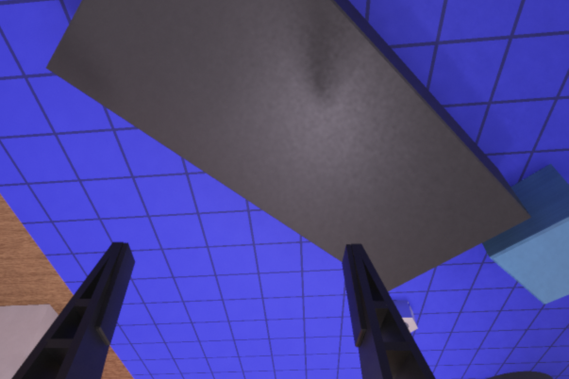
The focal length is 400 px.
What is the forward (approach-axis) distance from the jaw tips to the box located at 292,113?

Still 60 millimetres.

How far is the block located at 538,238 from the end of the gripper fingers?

I estimate 184 millimetres.

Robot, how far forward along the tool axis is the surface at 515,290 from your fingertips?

Roughly 97 millimetres.

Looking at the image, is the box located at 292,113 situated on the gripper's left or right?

For the box located at 292,113, it's right.

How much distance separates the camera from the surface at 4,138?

Estimated at 228 millimetres.

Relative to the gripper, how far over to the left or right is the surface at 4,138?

It comes to 142 millimetres left.

